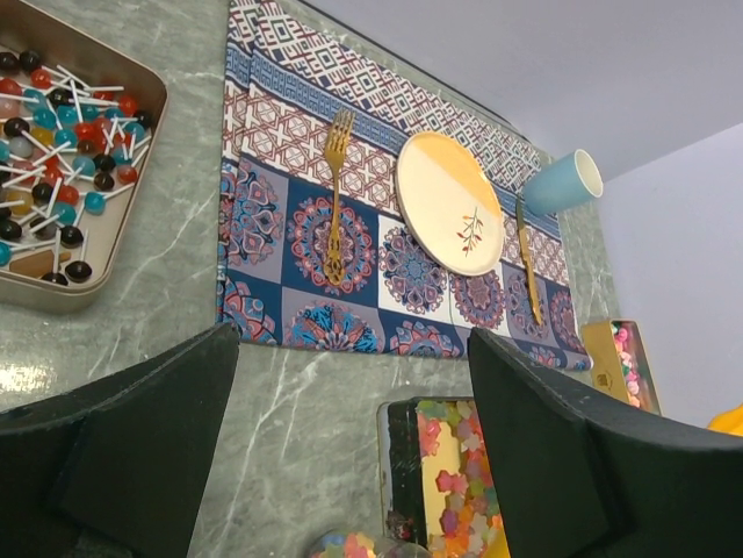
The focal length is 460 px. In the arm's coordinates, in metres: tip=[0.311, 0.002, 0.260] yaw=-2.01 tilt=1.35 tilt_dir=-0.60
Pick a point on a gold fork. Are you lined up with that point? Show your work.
Gold fork: pixel (339, 134)
Going straight down, the gripper lands at: (156, 412)
Offset right in the picture ≈ 0.133 m
Offset up in the picture ≈ 0.323 m
Picture right, in the arm's axes = (cos(yaw), sin(yaw)) = (cos(-2.01), sin(-2.01)) = (-0.425, -0.905)
Picture up, in the arm's axes = (-sin(yaw), cos(yaw)) = (0.905, -0.425)
Move = offset right · picture right + offset up · picture up = 0.133 · (-0.425, -0.905) + 0.323 · (0.905, -0.425) = (0.236, -0.258) m
New position = tip + move = (0.311, 0.002) + (0.236, -0.258) = (0.547, -0.256) m
Distance to move = √(0.236² + (-0.258)²) = 0.350 m
Lined up (within 0.02 m)? 0.350 ≥ 0.02, so no
